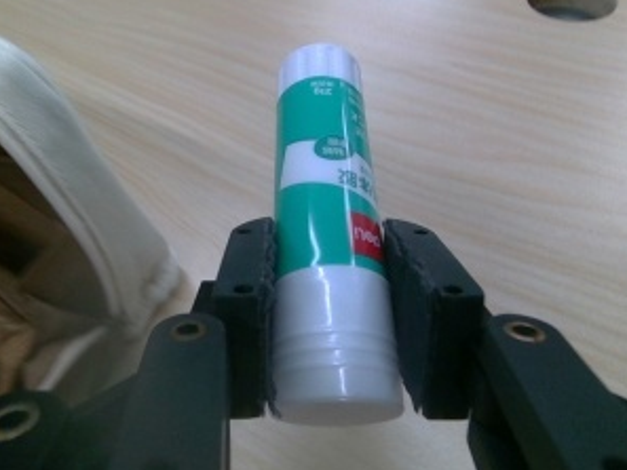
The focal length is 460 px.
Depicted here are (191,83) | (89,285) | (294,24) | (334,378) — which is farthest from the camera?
(294,24)

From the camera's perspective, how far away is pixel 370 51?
273 mm

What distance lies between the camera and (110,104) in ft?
0.860

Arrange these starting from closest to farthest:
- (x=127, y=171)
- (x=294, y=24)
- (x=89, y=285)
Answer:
1. (x=89, y=285)
2. (x=127, y=171)
3. (x=294, y=24)

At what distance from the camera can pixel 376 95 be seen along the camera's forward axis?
0.819ft

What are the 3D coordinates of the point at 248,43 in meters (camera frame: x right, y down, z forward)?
(-0.042, -0.123, 0.288)

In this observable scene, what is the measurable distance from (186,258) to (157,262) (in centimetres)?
2.8

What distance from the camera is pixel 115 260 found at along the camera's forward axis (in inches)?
5.44

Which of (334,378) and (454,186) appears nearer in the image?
(334,378)

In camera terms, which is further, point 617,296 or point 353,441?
point 617,296

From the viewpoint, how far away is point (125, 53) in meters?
0.291

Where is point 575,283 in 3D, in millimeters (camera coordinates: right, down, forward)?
(99, 18, 179)

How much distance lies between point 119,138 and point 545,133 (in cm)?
21.8

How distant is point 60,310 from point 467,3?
0.293 m

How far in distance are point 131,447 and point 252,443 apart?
0.113 metres

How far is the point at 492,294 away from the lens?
17.8 cm

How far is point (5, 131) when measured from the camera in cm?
10.7

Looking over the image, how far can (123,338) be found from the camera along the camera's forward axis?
0.542ft

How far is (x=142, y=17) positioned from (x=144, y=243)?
9.23 inches

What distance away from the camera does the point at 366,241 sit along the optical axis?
0.319ft

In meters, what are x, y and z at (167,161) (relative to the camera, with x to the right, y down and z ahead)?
(-0.075, -0.038, 0.231)

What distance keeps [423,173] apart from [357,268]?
135 mm
